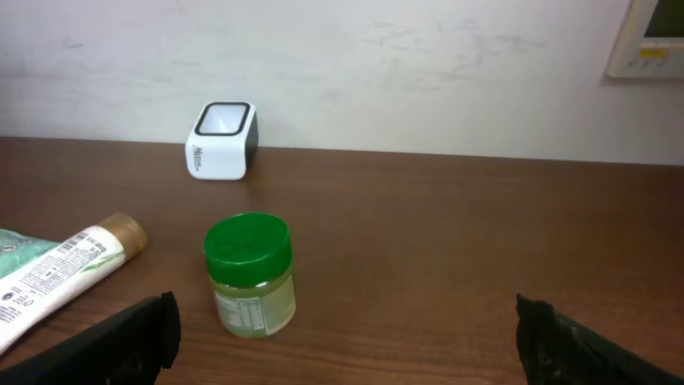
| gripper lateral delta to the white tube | 246 millimeters to the left |
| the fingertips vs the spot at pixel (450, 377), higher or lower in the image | higher |
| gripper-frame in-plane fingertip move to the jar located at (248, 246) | 68 millimeters to the left, 74 millimeters down |
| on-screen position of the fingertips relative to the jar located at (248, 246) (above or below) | below |
